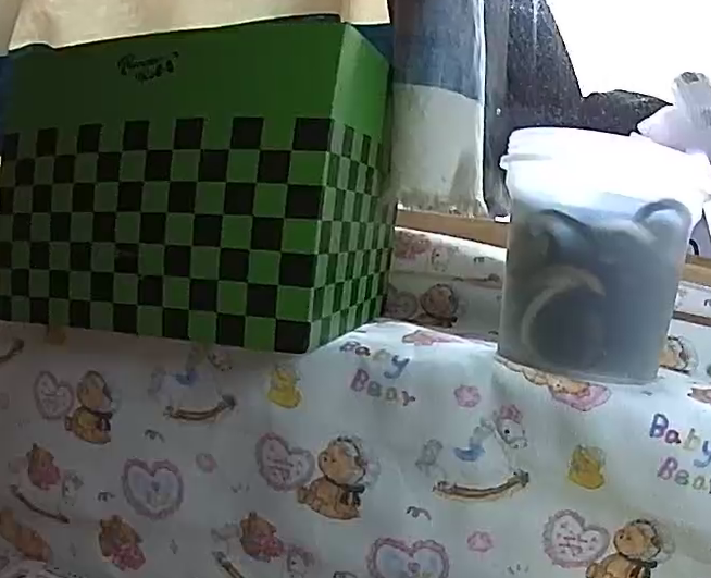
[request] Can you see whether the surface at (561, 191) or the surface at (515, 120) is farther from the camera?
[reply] the surface at (515, 120)
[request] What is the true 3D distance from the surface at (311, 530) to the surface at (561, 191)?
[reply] about 18.3 centimeters
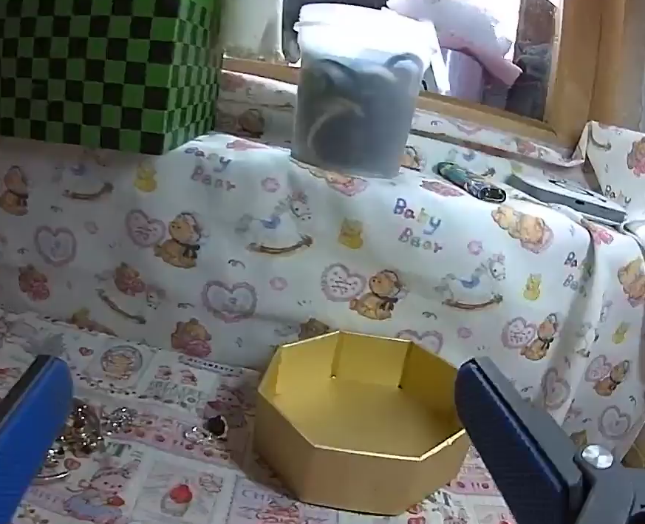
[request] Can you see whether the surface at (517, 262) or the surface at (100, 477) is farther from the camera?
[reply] the surface at (517, 262)
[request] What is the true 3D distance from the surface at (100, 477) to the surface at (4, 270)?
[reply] about 19.7 centimeters
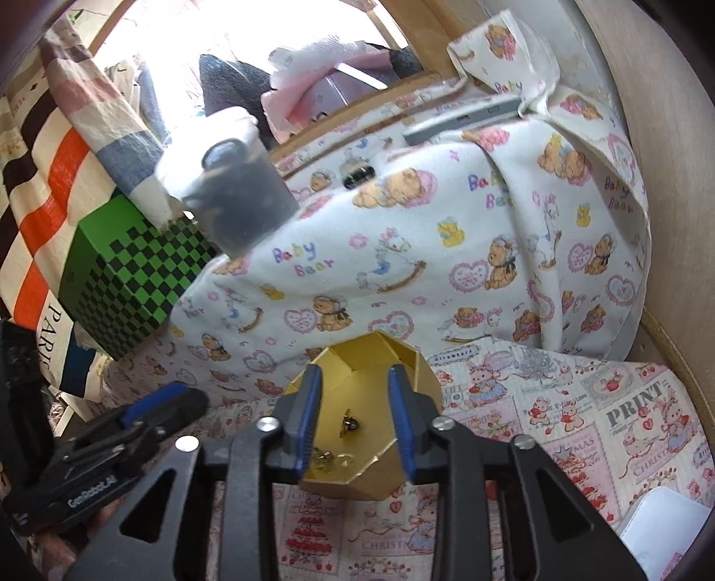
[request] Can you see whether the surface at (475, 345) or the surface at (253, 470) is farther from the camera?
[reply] the surface at (475, 345)
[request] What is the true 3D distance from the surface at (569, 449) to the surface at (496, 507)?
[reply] about 5.7 centimeters
